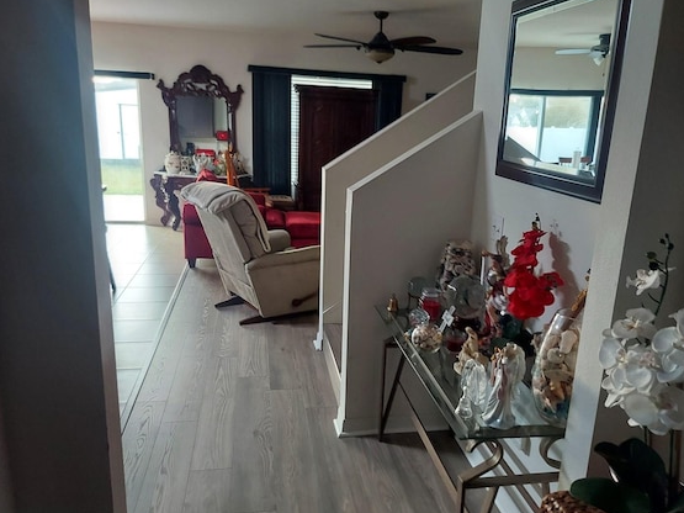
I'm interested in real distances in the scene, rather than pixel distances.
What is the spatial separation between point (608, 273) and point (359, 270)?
1323 mm

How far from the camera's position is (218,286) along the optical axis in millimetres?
4703

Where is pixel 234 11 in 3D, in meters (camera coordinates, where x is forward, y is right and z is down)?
(5.17, -1.00, -2.29)

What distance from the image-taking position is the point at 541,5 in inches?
74.5

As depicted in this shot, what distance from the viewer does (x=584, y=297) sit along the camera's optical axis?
1532 mm

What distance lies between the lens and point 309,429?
8.49 feet

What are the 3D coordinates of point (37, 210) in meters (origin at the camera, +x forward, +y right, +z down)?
(1.11, -0.61, -0.09)

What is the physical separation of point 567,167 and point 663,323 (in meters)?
0.65

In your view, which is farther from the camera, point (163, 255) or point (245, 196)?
point (163, 255)

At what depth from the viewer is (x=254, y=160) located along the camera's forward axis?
6757mm

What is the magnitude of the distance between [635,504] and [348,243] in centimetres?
155

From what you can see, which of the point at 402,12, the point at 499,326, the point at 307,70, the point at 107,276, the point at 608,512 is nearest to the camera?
the point at 608,512

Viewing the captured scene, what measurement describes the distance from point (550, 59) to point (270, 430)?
1972mm

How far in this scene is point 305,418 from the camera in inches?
106

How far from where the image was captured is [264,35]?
6502 mm

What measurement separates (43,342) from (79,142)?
0.43 meters

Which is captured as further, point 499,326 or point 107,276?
point 499,326

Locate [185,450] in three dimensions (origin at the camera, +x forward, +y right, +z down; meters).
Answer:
(2.41, -0.69, 0.86)

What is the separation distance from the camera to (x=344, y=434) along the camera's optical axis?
254 centimetres

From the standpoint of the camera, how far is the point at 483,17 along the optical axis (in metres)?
2.42

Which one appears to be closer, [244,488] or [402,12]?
[244,488]

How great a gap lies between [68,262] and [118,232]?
578cm

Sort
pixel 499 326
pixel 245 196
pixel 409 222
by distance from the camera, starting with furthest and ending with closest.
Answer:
pixel 245 196 > pixel 409 222 > pixel 499 326
